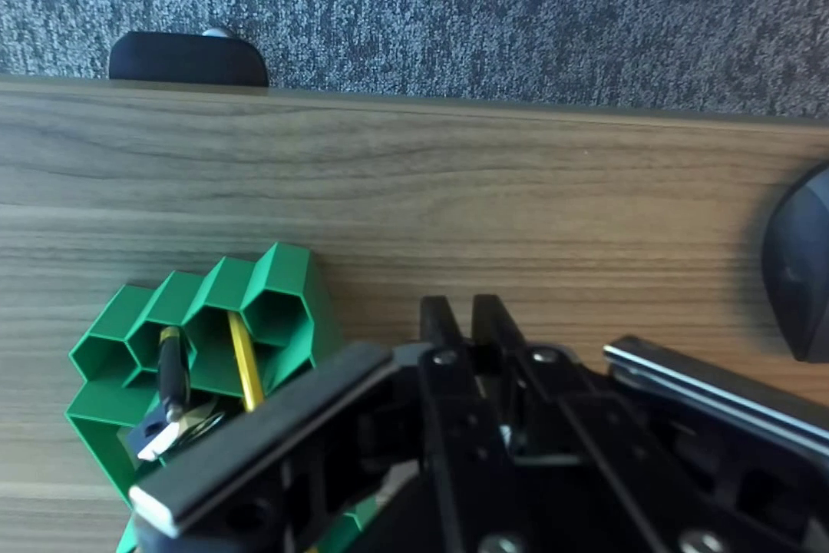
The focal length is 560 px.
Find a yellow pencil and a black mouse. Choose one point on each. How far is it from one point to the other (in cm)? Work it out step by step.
Yellow pencil: pixel (246, 362), depth ≈ 21.4 cm
Black mouse: pixel (817, 260), depth ≈ 22.5 cm
Offset across the image ≈ 22.9 cm
Depth offset = 22.5 − 21.4 = 1.1 cm
Distance = √(offset across the image² + depth offset²) = √(22.9² + 1.1²) = 22.9 cm
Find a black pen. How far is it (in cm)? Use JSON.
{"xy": [174, 372], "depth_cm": 19.6}
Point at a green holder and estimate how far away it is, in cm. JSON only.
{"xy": [286, 269], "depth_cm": 22.8}
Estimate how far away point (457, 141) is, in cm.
22.6
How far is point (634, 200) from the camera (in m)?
0.24
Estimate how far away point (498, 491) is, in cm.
7.8
